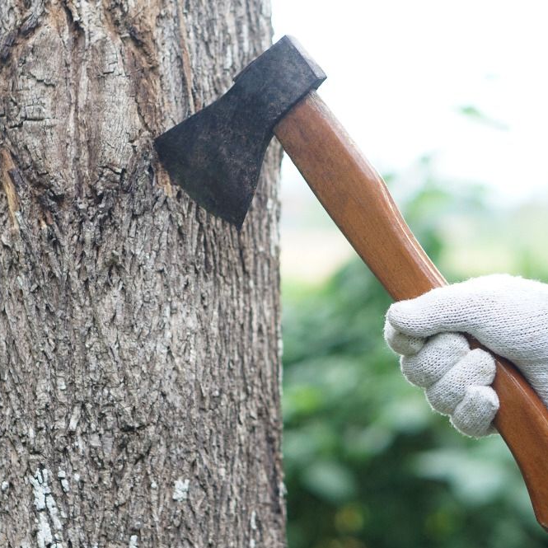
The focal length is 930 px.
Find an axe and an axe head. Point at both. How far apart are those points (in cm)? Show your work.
Axe: at (372, 235), depth ≈ 62.2 cm
Axe head: at (237, 129), depth ≈ 61.0 cm
Gap across the image ≈ 11.3 cm
Depth gap = 62.2 - 61.0 = 1.2 cm
Distance = √(gap across the image² + depth gap²) = √(11.3² + 1.2²) = 11.4 cm
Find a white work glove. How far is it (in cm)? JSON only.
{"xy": [504, 334], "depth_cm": 60.7}
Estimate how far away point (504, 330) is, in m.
0.61
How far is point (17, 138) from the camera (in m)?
0.59
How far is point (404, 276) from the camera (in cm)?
62.3
